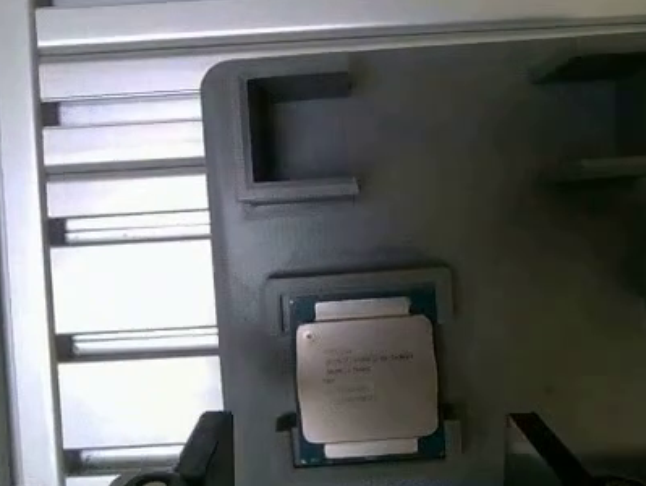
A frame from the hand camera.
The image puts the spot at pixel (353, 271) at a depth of twenty-one centimetres.
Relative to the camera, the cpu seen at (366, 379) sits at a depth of nineteen centimetres.
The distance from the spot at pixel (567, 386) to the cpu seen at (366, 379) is seven centimetres.
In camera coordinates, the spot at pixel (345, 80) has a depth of eighteen centimetres.
